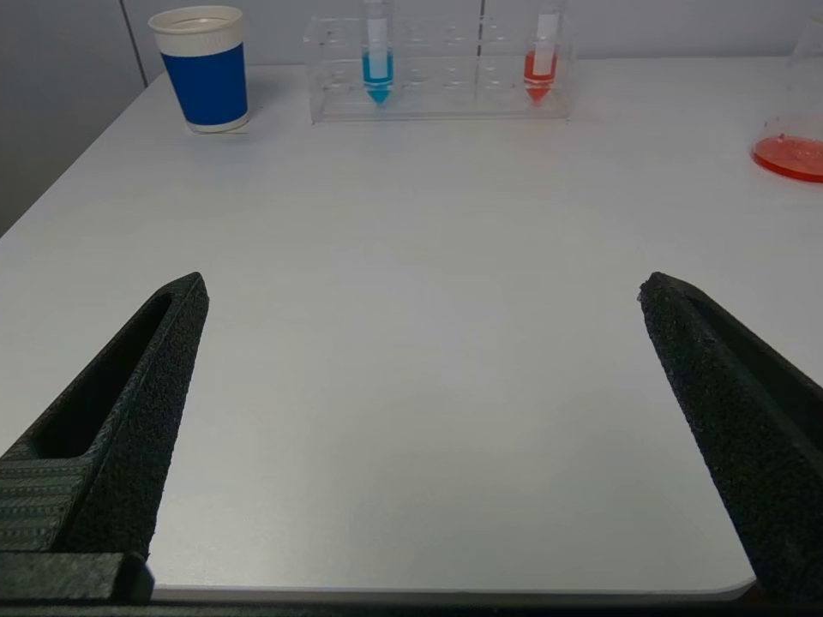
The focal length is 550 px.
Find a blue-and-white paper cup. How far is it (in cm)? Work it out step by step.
Position in the image: (198, 31)
Edge pixels: (168, 71), (245, 67)
Size in pixels = sqrt((245 - 168)^2 + (71 - 67)^2) = 77 px
Real size ≈ 6.5 cm
Distance = focal length * real size / size in pixels = 550 * 6.5 / 77 = 46.4 cm
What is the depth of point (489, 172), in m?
0.435
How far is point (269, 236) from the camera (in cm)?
37.5
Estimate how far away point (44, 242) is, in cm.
38.0
